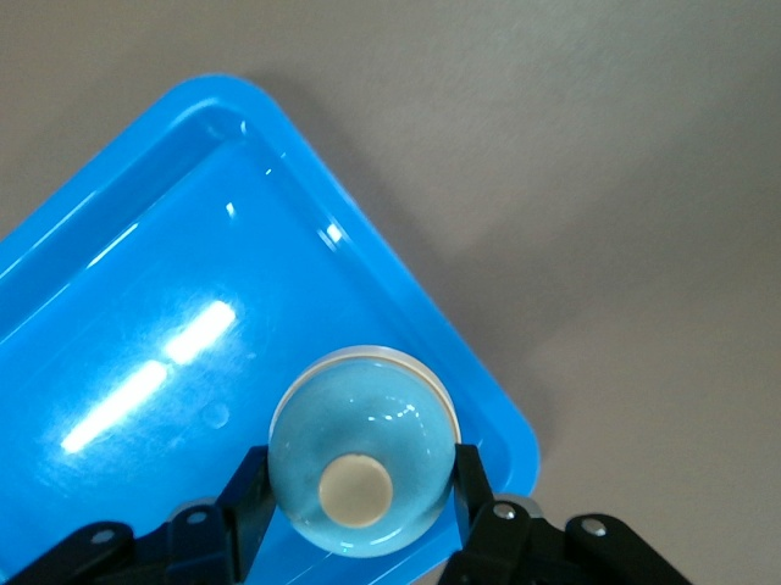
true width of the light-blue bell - 5.5 cm.
